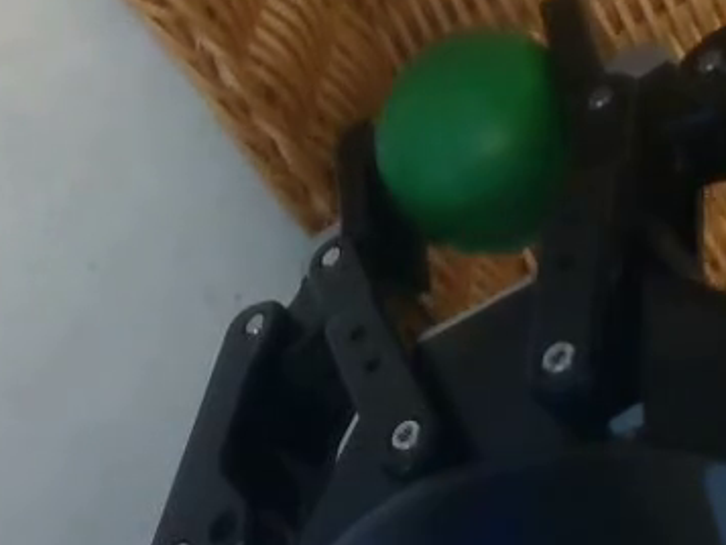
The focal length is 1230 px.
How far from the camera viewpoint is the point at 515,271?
14.08 inches

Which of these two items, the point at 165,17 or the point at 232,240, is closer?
the point at 165,17

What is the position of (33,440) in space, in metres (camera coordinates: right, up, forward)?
(-0.114, -0.058, 0.426)

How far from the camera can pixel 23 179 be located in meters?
0.366

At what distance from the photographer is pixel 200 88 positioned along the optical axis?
278 millimetres

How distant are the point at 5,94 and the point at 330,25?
0.103 metres

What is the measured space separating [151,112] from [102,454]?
5.38 inches

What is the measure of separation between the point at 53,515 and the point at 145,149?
15.9cm

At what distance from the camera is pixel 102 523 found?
0.449 metres

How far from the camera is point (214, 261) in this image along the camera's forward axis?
382 millimetres

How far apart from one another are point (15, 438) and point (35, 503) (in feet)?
0.103

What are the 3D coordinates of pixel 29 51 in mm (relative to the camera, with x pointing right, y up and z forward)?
(-93, 61, 343)

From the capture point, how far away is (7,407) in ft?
1.371

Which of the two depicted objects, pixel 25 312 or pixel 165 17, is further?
pixel 25 312

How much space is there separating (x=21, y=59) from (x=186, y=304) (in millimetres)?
93

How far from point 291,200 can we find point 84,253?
11.3cm

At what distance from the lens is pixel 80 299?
1.284 ft

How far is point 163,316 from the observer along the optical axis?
39.5 centimetres

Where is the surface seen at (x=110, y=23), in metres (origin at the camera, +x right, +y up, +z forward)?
(-0.069, 0.068, 0.338)

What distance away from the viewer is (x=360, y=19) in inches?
12.68
